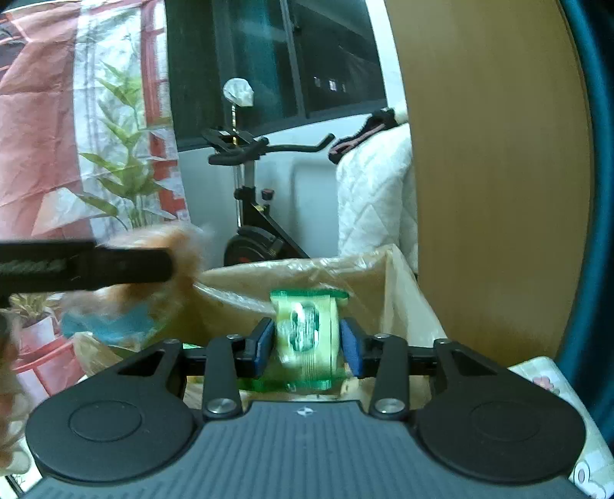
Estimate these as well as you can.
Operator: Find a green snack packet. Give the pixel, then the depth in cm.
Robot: 307,334, 13.4 cm
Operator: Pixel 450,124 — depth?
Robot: The camera is 37.7 cm from pixel 450,124.
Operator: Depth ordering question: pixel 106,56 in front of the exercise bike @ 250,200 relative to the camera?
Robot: yes
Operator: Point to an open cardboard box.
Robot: 368,268
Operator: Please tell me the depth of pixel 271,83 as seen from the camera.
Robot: Pixel 271,83 sits about 147.1 cm away.
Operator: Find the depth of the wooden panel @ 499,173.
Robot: Approximately 35.7 cm.
